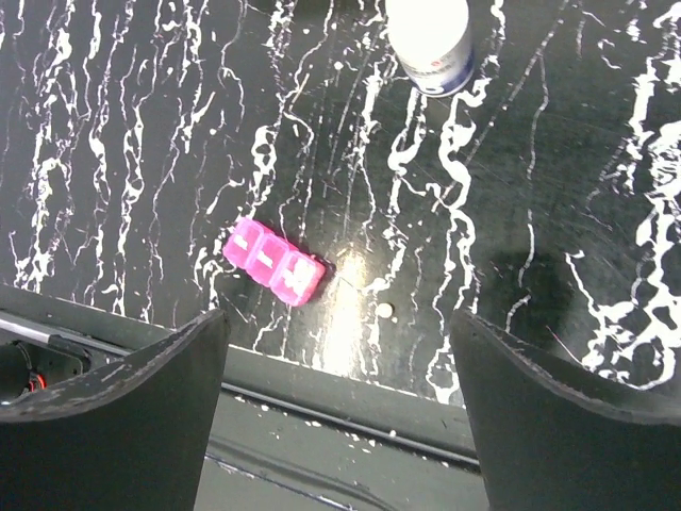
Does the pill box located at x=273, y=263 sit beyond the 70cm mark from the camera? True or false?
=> false
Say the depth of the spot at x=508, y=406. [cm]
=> roughly 10.2cm
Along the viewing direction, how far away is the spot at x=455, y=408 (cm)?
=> roughly 31.3cm
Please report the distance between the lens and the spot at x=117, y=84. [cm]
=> roughly 44.8cm
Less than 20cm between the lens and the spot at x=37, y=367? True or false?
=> false
